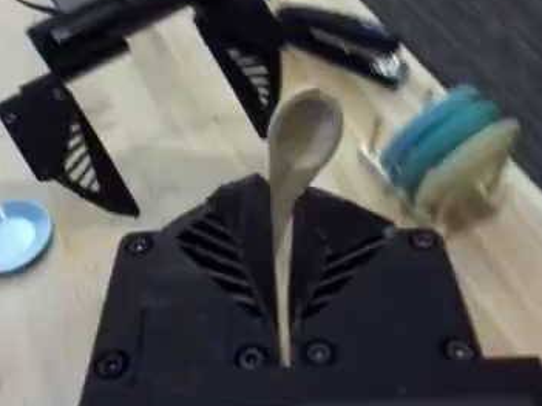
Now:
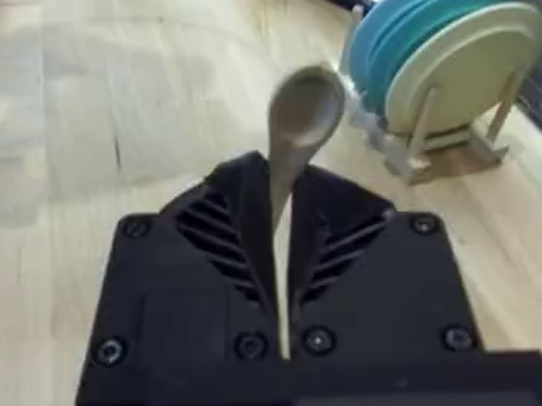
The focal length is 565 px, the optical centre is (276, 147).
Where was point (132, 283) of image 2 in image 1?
on the gripper
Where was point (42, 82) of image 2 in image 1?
[154, 207]
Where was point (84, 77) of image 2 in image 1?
[181, 195]
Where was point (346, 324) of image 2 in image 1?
on the gripper
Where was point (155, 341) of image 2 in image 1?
on the gripper
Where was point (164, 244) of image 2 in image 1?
on the gripper
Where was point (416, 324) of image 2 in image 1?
on the gripper
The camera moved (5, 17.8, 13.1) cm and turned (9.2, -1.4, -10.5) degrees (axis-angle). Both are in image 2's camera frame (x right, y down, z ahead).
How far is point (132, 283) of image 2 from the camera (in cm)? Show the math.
Match in image 1: it moves with the camera, so can't triangulate
Depth by eye ≈ 12.9 cm
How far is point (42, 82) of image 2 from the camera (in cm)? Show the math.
Match in image 1: (154, 207)
Lens distortion: small
With the camera's turn undone = (154, 207) rotated by (-9.2, 1.4, 10.5) degrees = (148, 277)
Disparity in y = 277 - 82 = 195 px
Pixels from centre = 277 - 147 = 130 px
Depth = (focal length × move down - pixels from centre × move ahead) / disparity = (565 × 17.8 - 130 × 13.1) / 195 = (10057 - 1703) / 195 = 8354 / 195 = 42.8 cm
